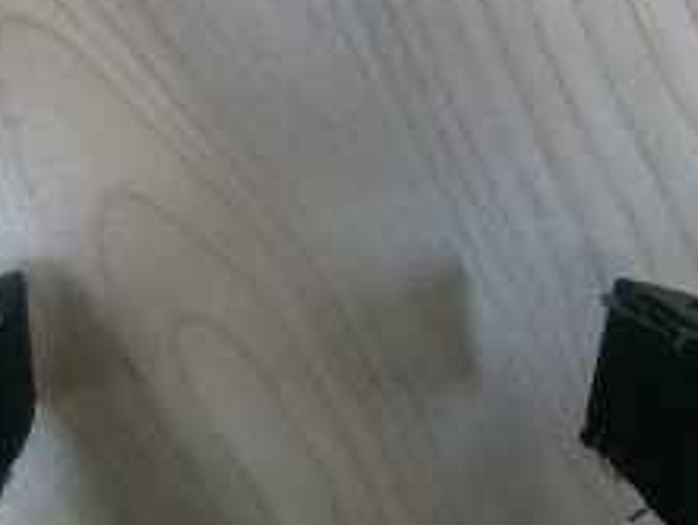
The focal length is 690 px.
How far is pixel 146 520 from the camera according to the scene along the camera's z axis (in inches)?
4.15

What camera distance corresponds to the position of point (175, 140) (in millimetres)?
103

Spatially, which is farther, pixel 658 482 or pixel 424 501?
pixel 424 501

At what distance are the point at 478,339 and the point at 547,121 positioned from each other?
3.8cm

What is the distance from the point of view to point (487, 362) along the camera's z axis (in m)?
0.12

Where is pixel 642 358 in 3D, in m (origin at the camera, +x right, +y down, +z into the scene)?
(0.036, 0.012, 0.092)

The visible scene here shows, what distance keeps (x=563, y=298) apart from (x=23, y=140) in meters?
0.09

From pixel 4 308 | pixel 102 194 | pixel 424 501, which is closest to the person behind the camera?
pixel 4 308

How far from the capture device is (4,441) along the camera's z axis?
0.08 metres

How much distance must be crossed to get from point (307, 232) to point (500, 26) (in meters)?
0.05

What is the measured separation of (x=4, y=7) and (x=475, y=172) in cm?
7.7

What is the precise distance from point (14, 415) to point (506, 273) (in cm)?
8.1

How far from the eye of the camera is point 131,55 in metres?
0.10

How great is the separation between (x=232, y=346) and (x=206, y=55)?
1.78 inches

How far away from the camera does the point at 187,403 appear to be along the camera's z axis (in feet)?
0.35

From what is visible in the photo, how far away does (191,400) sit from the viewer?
106mm

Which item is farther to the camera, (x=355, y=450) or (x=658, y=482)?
(x=355, y=450)

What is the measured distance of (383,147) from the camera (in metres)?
0.11

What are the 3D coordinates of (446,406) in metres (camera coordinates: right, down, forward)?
(0.016, 0.024, 0.120)

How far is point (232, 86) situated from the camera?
105mm

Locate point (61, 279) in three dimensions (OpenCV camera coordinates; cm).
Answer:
(-4.3, 0.3, 9.9)

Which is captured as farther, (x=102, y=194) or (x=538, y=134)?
(x=538, y=134)

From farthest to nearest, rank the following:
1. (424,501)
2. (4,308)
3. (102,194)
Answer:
1. (424,501)
2. (102,194)
3. (4,308)
